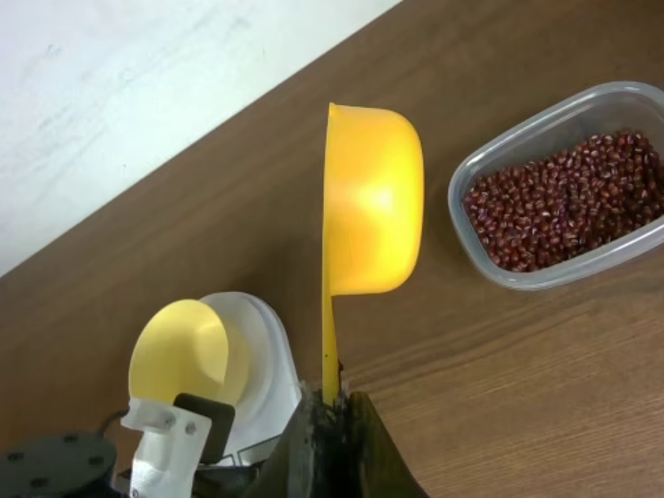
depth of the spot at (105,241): 66.7 centimeters
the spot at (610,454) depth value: 30.0 centimeters
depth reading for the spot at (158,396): 43.0 centimeters
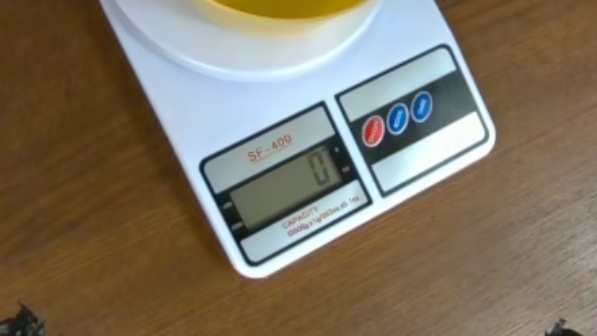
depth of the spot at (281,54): 24.2 centimeters
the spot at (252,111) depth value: 25.1 centimeters
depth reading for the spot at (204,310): 25.7 centimeters
